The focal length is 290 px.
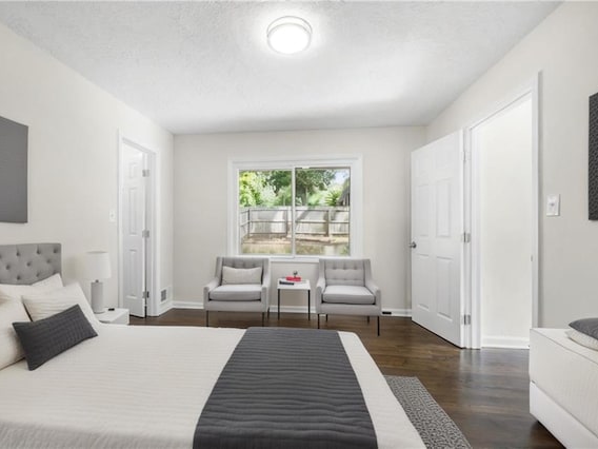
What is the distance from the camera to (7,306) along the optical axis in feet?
4.98

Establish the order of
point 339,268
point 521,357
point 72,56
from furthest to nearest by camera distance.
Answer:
point 339,268 > point 521,357 > point 72,56

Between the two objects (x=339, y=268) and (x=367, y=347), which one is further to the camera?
(x=339, y=268)

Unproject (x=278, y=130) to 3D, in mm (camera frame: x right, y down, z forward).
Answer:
(-304, -1353, 4107)

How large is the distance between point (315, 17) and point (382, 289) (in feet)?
10.8

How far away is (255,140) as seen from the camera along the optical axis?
4191 millimetres

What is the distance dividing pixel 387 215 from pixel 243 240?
2.13 metres

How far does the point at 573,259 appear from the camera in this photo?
5.89ft

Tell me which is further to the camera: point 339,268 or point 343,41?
point 339,268

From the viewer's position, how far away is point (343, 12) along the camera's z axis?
5.99 ft

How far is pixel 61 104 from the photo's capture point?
2303 mm

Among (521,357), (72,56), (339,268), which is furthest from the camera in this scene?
(339,268)

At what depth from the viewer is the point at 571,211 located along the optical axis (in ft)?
5.93

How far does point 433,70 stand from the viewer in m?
2.57

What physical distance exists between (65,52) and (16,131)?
0.75 meters

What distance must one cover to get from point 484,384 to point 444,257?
1254 mm

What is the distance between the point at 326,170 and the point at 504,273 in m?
2.44

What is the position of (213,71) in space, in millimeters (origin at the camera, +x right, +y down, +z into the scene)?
(-761, -1349, 2492)

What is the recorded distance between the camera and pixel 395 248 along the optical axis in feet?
13.3

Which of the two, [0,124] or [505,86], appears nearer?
[0,124]

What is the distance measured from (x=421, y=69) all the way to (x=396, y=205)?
6.11 ft

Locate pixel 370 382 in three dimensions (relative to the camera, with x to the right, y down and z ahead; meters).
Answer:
(0.33, 0.74, 1.36)

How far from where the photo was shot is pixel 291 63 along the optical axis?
7.85 ft
